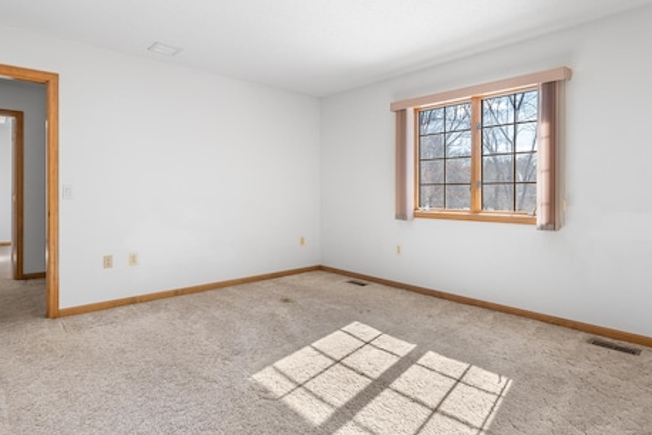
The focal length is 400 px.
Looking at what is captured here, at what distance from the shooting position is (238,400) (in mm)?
2159

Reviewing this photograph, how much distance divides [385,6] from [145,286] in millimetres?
3372

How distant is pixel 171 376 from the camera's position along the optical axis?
7.99ft

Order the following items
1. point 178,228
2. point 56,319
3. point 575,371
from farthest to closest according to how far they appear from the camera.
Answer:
point 178,228
point 56,319
point 575,371

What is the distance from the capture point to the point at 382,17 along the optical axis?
9.98 feet

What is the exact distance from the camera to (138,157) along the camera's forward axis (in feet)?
13.0

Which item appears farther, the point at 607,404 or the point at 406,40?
the point at 406,40

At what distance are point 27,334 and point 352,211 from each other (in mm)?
3489

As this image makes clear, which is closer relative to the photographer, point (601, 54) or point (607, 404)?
point (607, 404)

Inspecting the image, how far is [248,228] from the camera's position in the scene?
16.0 ft

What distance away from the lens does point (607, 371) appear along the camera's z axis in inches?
98.6

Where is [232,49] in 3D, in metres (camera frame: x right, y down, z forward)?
(-0.87, -1.58, 3.70)

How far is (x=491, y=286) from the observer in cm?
380

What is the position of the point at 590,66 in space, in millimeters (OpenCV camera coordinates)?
(2065, -1191, 3112)

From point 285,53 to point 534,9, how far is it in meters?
2.13

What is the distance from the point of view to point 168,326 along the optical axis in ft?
10.9

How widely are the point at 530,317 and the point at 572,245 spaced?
0.74 metres

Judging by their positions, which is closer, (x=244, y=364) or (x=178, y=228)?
(x=244, y=364)

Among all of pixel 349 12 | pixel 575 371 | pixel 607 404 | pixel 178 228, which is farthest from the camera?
pixel 178 228

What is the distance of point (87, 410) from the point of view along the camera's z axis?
205 centimetres

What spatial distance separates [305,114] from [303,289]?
238cm

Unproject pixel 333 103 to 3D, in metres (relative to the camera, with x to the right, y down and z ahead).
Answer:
(0.11, -1.56, 5.40)

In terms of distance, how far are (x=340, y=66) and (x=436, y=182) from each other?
1613 millimetres
